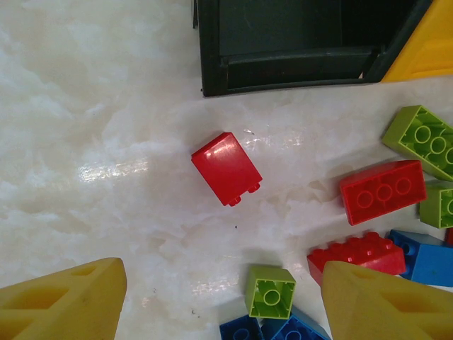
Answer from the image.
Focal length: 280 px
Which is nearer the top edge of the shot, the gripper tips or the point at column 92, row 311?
the gripper tips

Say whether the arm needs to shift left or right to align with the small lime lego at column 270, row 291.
right

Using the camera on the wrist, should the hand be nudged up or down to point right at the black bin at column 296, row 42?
up

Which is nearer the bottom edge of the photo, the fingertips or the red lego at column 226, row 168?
the fingertips

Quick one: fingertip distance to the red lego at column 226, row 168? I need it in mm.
95mm

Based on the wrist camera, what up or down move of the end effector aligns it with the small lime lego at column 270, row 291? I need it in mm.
down 107mm

